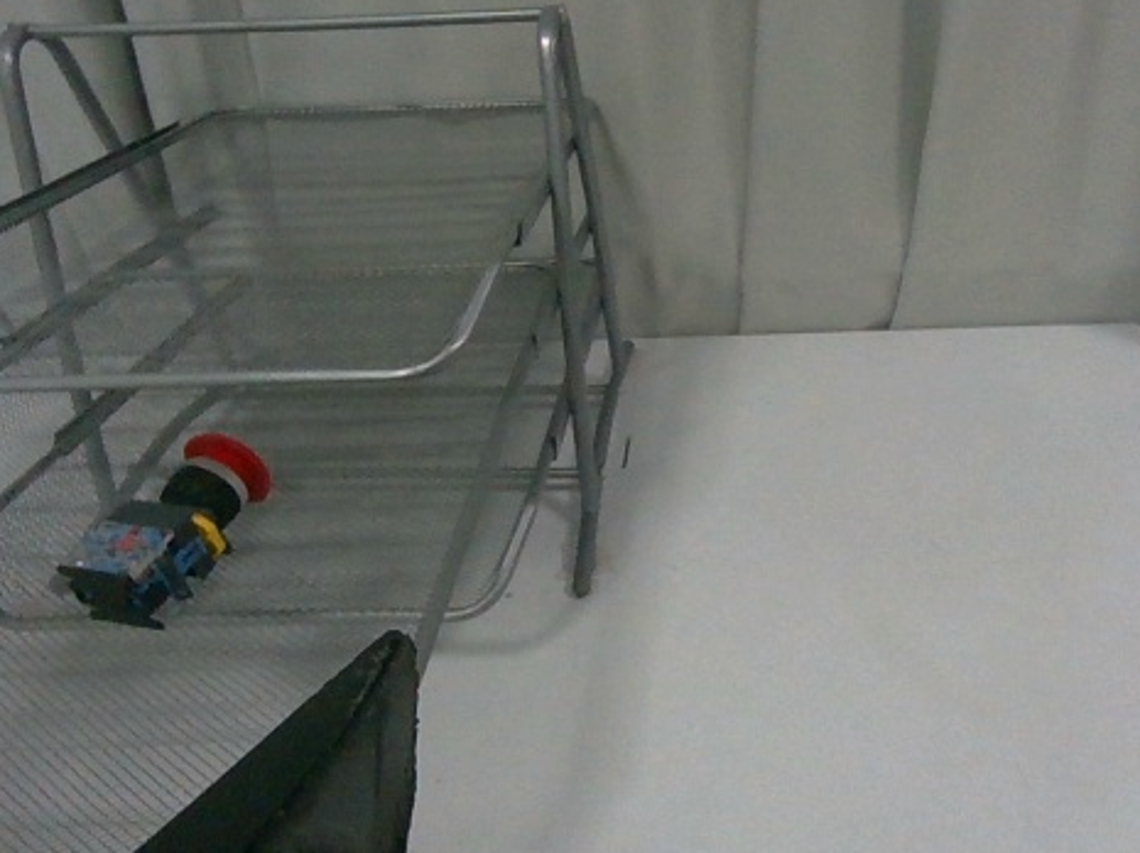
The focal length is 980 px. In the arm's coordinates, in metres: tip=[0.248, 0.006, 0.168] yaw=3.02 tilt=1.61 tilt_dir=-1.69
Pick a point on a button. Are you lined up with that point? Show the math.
Button: pixel (165, 528)
Going straight down, the gripper lands: below the image
Gap right in the image ≈ -0.265 m
Gap up in the image ≈ 0.299 m
Image right, in the arm's axes = (cos(yaw), sin(yaw)) = (cos(3.02), sin(3.02)) = (-0.993, 0.121)
Image up, in the arm's axes = (-sin(yaw), cos(yaw)) = (-0.121, -0.993)
Move = gap right × image right + gap up × image up = -0.265 × (-0.993, 0.121) + 0.299 × (-0.121, -0.993) = (0.227, -0.329) m
New position = tip + move = (0.248, 0.006) + (0.227, -0.329) = (0.475, -0.323) m
Length of the move = √(0.227² + (-0.329)²) = 0.400 m
Lined up (within 0.02 m)? 0.400 ≥ 0.02, so no
